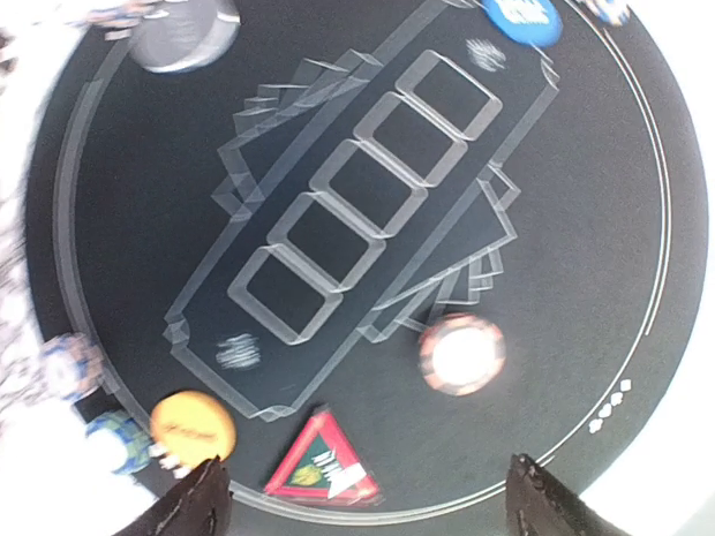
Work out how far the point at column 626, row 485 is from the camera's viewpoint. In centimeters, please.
Approx. 20.9 cm.
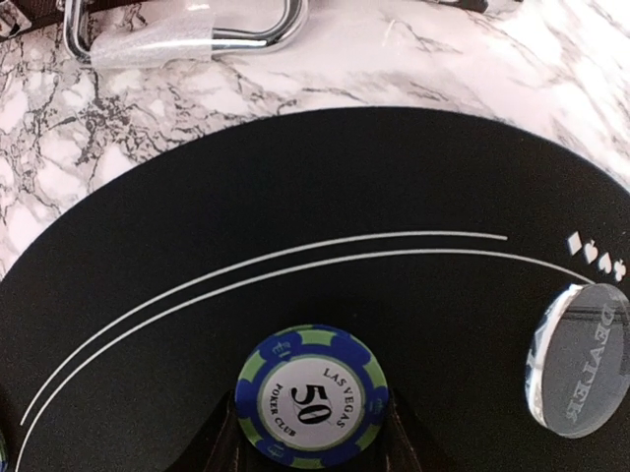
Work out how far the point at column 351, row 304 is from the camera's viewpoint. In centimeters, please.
Approx. 10.1 cm.
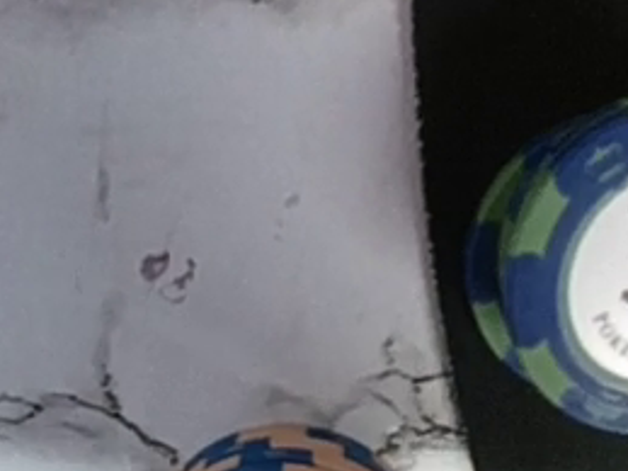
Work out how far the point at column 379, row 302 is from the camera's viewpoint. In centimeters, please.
Approx. 11.2 cm.
